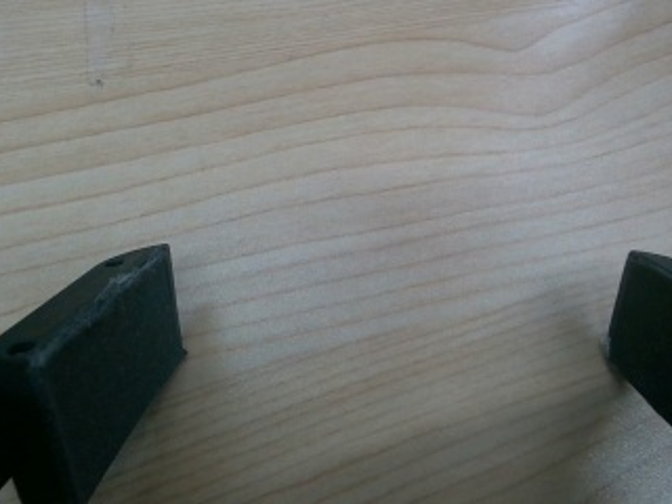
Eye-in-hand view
<question>Please tell me the depth of the spot at pixel <370, 242> as seen from the camera. Use cm. A rough figure will do.</question>
<answer>11</answer>
<question>Please tell me the depth of the spot at pixel <339, 358> as seen from the camera. Use cm. A rough figure will do.</question>
<answer>10</answer>
<question>Please tell me the depth of the spot at pixel <290, 85> as seen from the camera. Use cm. A rough figure will do.</question>
<answer>13</answer>
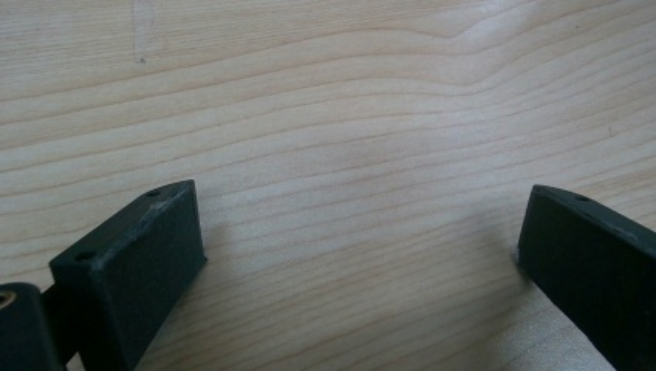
<question>Please tell me the depth of the spot at pixel <328, 79> as seen from the camera. Use cm. A rough figure will do.</question>
<answer>13</answer>
<question>Please tell me the depth of the spot at pixel <42, 50> as seen from the camera. Use cm. A rough figure will do.</question>
<answer>13</answer>
<question>Please tell me the depth of the spot at pixel <166, 141> as seen from the camera. Use cm. A rough figure will do.</question>
<answer>11</answer>
